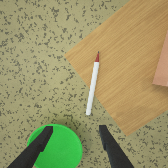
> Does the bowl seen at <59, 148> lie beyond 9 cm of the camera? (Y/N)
Y.
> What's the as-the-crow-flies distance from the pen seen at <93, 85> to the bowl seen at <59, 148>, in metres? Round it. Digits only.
0.15
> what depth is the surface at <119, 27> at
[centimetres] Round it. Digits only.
16
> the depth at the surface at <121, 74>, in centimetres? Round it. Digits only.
17
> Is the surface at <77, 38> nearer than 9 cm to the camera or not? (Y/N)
N.
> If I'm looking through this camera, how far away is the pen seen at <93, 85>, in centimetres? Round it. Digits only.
16
